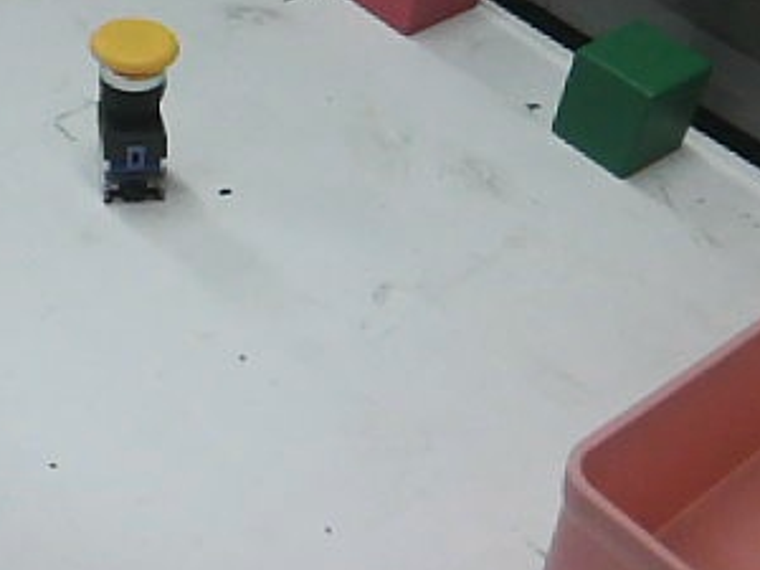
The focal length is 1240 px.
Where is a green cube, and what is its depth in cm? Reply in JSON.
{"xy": [634, 87], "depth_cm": 59.2}
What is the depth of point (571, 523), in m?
0.374
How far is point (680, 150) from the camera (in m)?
0.640
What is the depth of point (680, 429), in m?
0.420
